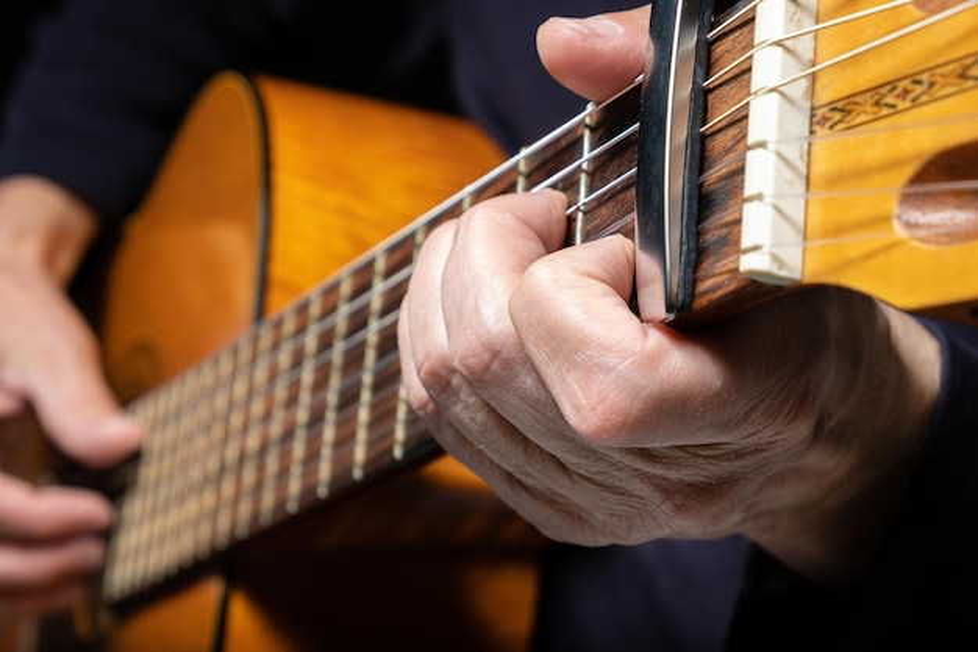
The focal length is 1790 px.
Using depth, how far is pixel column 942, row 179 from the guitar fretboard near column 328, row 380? approx 31.3 cm
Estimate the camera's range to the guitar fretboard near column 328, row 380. The guitar fretboard near column 328, row 380 sits about 70.5 cm away.
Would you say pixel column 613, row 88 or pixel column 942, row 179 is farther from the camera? Pixel column 613, row 88 is farther.
